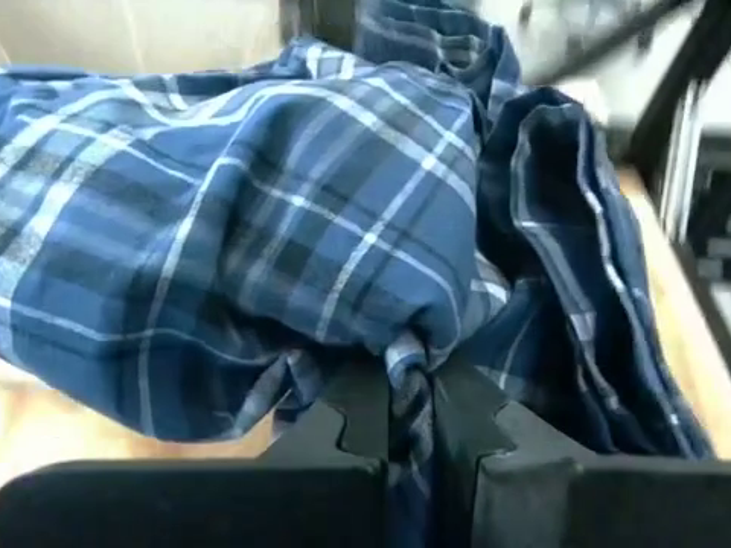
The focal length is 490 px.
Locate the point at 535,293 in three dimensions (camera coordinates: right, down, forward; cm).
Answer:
(4.1, 0.5, 12.0)

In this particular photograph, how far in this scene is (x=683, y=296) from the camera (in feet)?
1.594

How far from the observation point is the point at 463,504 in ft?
0.213

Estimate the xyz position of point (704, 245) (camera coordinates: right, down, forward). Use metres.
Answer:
(0.465, -0.039, 0.681)

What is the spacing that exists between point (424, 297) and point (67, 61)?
22.37 inches

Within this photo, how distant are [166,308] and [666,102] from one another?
603mm

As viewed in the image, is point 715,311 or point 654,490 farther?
point 715,311

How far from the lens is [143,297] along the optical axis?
10.1 cm

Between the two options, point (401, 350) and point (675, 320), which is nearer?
point (401, 350)

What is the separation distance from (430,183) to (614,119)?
23.72 inches

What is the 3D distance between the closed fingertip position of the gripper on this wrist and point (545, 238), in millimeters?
47

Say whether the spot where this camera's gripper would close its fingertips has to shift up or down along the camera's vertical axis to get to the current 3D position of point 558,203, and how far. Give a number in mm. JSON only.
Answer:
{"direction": "up", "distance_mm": 37}

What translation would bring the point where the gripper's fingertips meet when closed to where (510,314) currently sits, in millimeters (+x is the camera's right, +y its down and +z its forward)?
(27, -10, 10)

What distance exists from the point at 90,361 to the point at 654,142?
62.8 cm

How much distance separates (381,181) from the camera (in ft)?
0.342

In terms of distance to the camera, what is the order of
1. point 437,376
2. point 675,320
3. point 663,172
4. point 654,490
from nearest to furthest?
point 654,490 → point 437,376 → point 675,320 → point 663,172

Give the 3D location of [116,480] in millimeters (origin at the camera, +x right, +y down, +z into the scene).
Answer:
(-17, 14, 33)

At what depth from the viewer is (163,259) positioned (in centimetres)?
10.1

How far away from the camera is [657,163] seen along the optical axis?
1.884ft

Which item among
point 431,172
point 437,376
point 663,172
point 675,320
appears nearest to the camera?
point 437,376

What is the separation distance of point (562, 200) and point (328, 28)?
429mm

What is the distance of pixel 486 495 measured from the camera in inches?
2.26

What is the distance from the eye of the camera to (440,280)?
3.71 inches

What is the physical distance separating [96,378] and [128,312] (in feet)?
0.054

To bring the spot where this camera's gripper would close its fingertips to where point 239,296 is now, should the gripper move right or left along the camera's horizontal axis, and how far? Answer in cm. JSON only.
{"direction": "left", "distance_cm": 3.4}

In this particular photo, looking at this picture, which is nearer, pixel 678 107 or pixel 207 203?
pixel 207 203

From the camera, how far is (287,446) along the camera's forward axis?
61 mm
